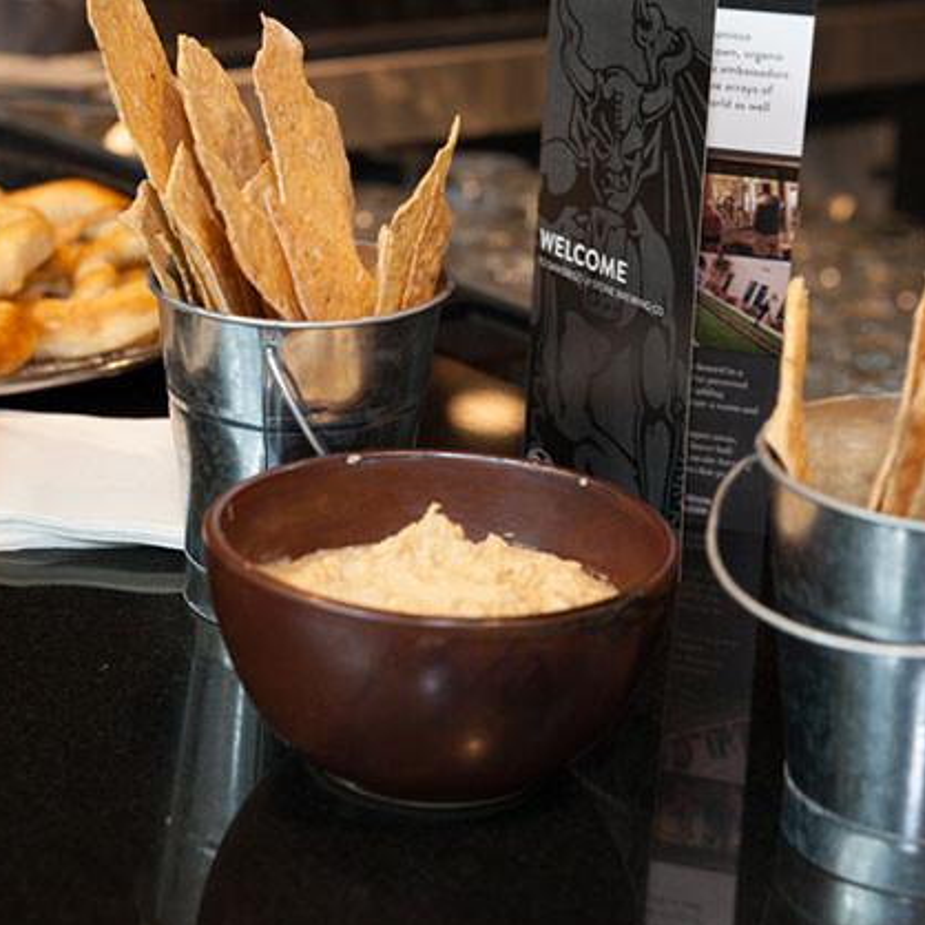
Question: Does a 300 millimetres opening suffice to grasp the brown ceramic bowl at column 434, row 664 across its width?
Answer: Yes

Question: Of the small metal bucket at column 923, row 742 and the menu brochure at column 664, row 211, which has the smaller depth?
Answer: That would be the small metal bucket.

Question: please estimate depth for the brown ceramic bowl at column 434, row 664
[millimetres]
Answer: 869 millimetres.

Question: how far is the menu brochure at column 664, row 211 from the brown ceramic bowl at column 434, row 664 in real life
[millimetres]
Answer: 219 millimetres

